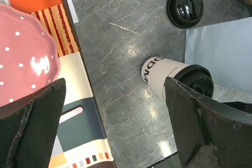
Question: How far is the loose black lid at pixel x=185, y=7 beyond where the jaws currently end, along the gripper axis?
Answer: Close to 249 mm.

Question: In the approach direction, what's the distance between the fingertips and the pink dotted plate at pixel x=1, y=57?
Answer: Something like 123 mm.

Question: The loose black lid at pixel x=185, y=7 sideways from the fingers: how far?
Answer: Should be 146 mm right.

